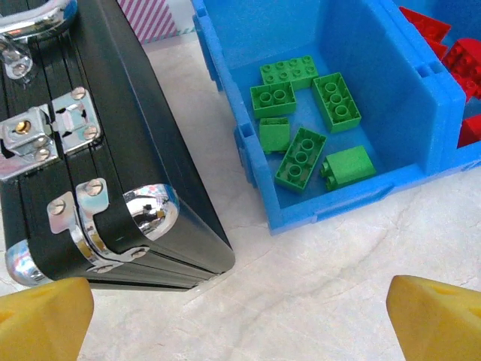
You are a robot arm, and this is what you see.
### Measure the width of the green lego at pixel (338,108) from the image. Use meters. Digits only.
0.036

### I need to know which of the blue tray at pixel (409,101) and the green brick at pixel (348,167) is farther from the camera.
green brick

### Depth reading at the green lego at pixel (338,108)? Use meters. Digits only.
0.319

